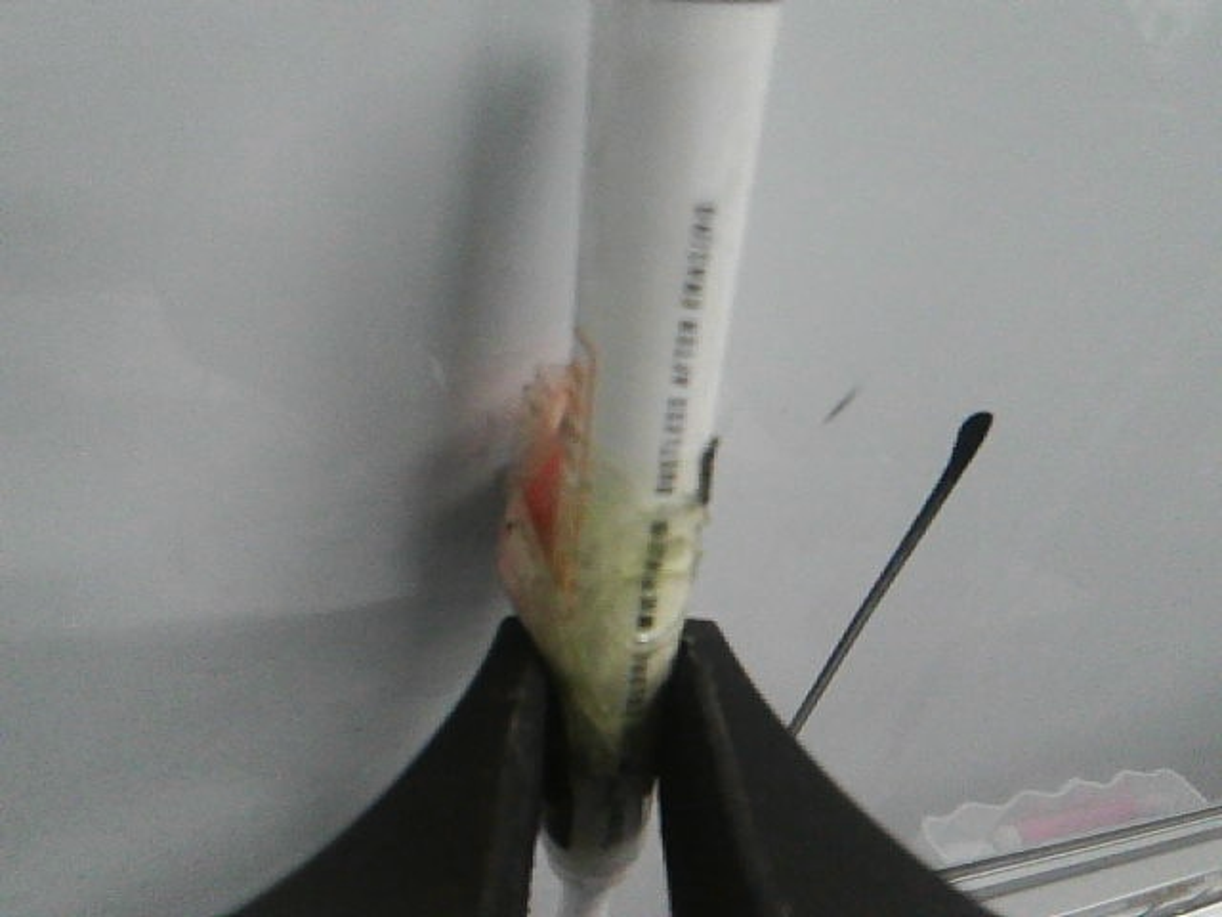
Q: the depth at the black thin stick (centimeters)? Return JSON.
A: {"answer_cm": 14.3}
